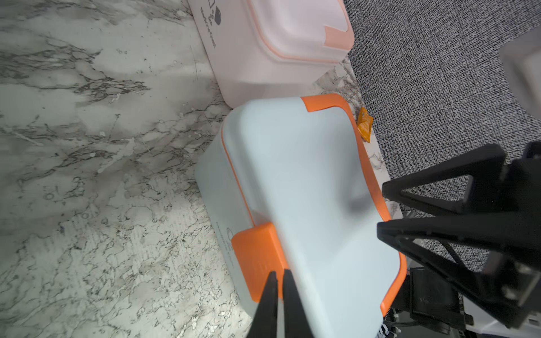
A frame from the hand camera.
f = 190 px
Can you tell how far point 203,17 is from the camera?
265 millimetres
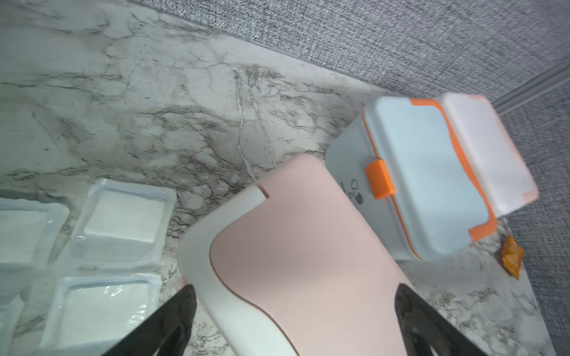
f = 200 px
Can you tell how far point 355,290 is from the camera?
165 millimetres
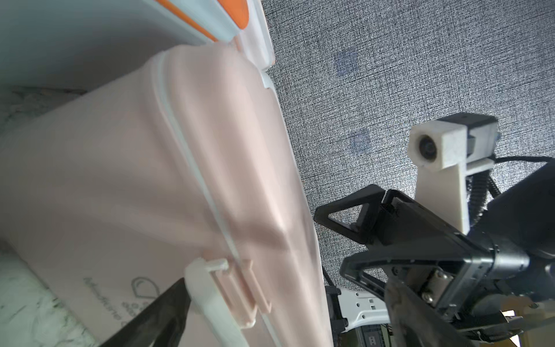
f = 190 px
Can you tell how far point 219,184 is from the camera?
74 millimetres
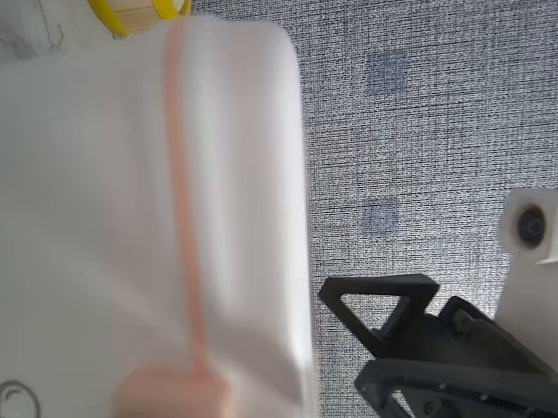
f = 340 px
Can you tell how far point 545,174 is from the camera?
637 millimetres
